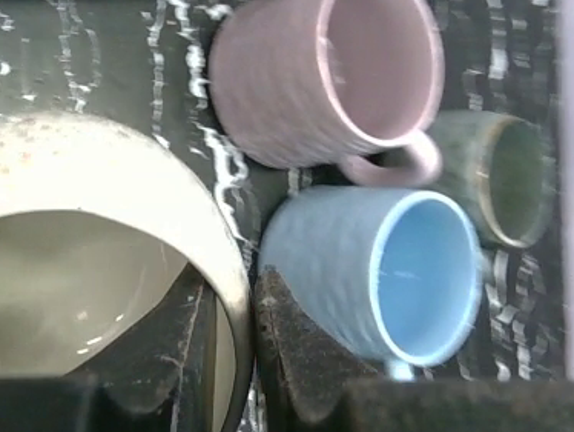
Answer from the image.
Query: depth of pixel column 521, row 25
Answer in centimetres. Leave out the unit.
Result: 55.2
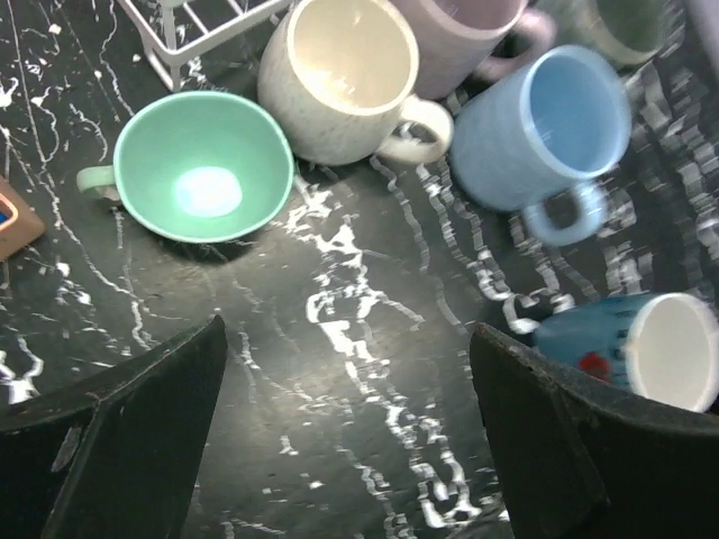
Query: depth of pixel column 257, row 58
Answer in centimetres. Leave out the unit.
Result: 31.8
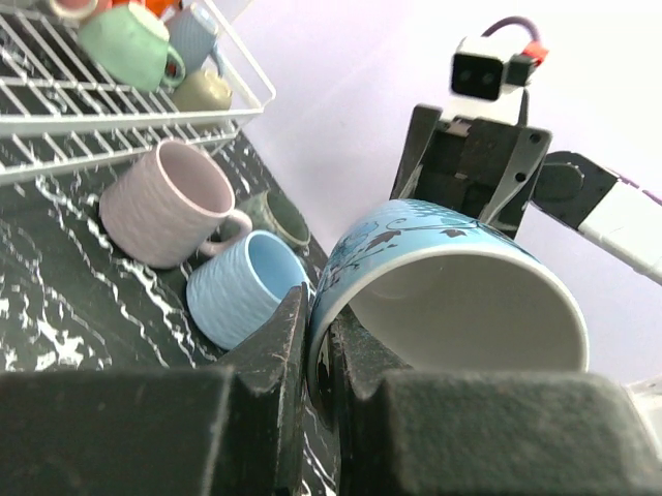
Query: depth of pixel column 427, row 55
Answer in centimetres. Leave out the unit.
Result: 65.9
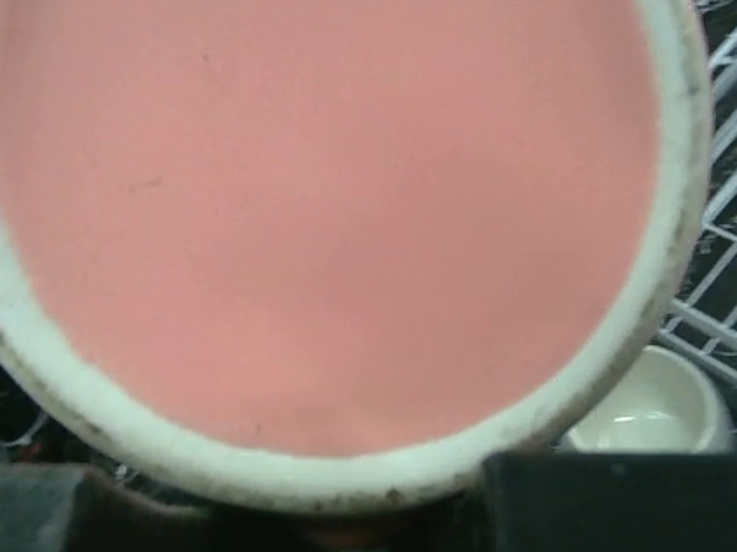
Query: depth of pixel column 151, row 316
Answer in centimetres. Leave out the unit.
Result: 6.4
